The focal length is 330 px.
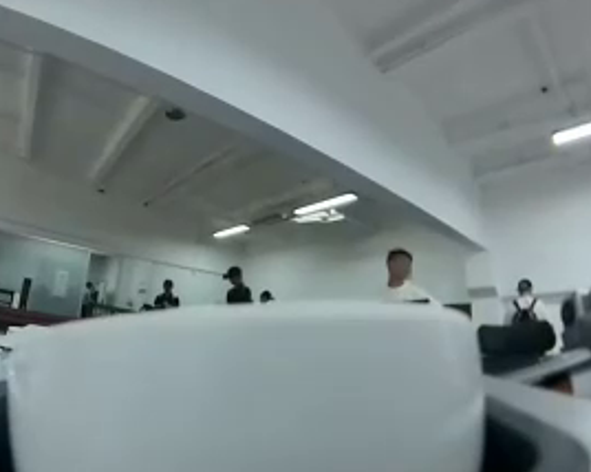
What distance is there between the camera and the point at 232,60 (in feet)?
5.831

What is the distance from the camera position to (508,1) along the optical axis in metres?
2.246

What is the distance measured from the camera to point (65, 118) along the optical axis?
398.0cm

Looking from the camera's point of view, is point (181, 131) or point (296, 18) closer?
point (296, 18)

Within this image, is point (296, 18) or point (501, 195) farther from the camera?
point (501, 195)

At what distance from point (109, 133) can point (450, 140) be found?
4910 millimetres

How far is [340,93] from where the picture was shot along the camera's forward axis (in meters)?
2.515

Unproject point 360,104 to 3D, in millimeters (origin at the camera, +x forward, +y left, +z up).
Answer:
(2707, -570, 1092)

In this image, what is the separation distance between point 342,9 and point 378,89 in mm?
804

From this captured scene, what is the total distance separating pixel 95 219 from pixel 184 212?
170.2 centimetres

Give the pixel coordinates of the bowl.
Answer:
(245, 464)

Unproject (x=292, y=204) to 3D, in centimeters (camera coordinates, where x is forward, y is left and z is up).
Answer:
(561.5, 4.8, 53.7)

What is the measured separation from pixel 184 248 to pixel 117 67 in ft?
15.679

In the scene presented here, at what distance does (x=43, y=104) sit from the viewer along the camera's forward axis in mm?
3618

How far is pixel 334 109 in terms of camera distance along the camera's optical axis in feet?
7.915

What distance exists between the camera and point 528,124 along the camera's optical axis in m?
3.778

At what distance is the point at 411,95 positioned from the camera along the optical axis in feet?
11.707

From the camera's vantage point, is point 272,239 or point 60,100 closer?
point 60,100
